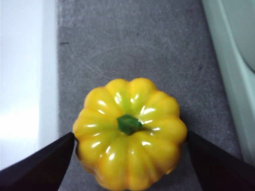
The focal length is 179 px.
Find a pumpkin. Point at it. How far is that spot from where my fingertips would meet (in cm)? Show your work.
Where the fingertips would meet: at (132, 137), depth ≈ 12.3 cm
Pumpkin: at (129, 131), depth ≈ 10.2 cm
Forward = object depth − fingertip depth = 10.2 − 12.3 = -2.1 cm
Right of the fingertips ≈ -0.2 cm
Down from the fingertips ≈ -0.9 cm
Distance = √(forward² + right² + down²) = √((-2.1)² + (-0.2)² + (-0.9)²) = 2.3 cm
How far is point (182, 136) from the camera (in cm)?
10.5
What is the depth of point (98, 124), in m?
0.105
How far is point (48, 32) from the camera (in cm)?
19.5
